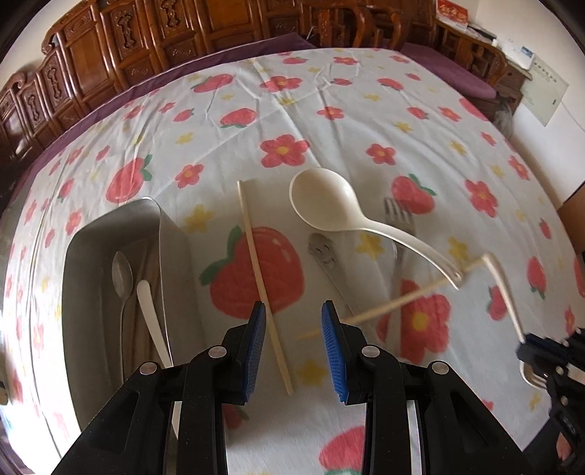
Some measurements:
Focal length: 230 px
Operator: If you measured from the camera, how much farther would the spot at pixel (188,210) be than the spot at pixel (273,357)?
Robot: approximately 2.5 in
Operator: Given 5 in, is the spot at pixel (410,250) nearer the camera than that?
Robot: no
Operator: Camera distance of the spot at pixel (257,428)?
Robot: approximately 5.0 in
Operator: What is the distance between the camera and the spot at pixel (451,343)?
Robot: approximately 5.7 in
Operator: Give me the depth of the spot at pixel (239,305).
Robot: approximately 6.8 in
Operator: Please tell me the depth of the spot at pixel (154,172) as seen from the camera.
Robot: approximately 9.8 in
